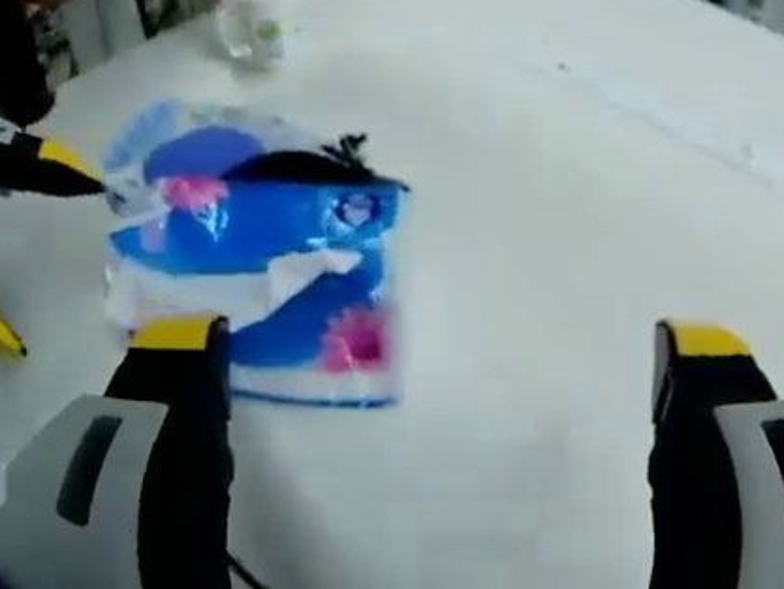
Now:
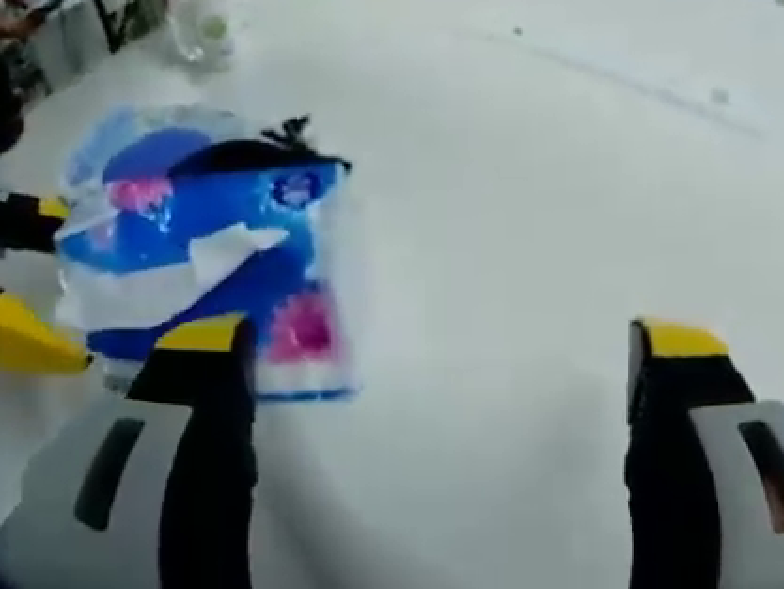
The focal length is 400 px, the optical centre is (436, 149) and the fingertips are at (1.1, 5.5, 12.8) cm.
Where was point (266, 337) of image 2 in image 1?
[316, 345]
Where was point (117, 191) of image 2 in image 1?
[170, 188]
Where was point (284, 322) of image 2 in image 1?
[338, 333]
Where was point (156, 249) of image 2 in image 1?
[211, 253]
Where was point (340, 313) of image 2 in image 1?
[391, 330]
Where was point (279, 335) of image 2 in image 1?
[331, 345]
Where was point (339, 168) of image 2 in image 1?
[399, 192]
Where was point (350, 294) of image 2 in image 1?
[402, 313]
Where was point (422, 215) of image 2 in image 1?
[472, 242]
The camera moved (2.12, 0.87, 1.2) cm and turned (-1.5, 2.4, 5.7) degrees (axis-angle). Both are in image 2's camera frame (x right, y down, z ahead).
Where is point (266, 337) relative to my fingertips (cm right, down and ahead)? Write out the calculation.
Same point in image 1: (316, 345)
Lens distortion: too large to triangulate
Depth ≈ 14.2 cm
Right of the camera ≈ -7.1 cm
Down from the camera ≈ 7.8 cm
Offset = (right, down, depth) - fingertips = (-7.1, 7.8, 14.2) - (1.1, 5.5, 12.8) = (-8.2, 2.3, 1.4) cm
Would the fingertips close on that exact spot? no
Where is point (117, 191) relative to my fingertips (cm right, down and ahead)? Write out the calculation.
Same point in image 1: (170, 188)
Lens distortion: too large to triangulate
Depth ≈ 16.1 cm
Right of the camera ≈ -16.9 cm
Down from the camera ≈ 2.2 cm
Offset = (right, down, depth) - fingertips = (-16.9, 2.2, 16.1) - (1.1, 5.5, 12.8) = (-18.0, -3.3, 3.3) cm
Would the fingertips close on that exact spot? no
